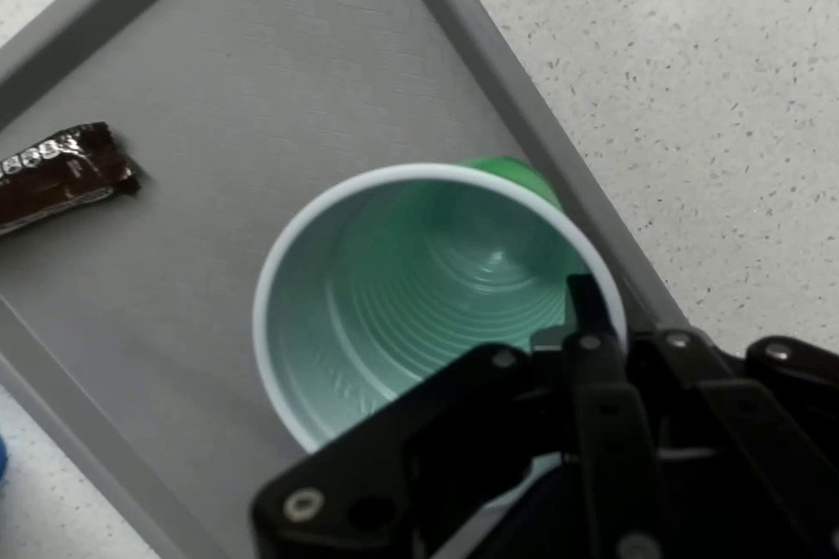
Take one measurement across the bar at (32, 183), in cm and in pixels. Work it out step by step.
Real size ≈ 3.1 cm
Opposite edges: (21, 151), (44, 218)
Size in pixels = √((44 − 21)² + (218 − 151)²) = 71 px
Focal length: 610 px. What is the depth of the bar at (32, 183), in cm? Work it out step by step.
Depth = focal length × real size ÷ size in pixels = 610 × 3.1 ÷ 71 = 26.6 cm
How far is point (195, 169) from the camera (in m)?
0.30
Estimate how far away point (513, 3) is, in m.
0.28
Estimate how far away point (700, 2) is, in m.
0.27
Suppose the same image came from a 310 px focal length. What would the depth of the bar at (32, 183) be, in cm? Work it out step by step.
Depth = focal length × real size ÷ size in pixels = 310 × 3.1 ÷ 71 = 13.5 cm
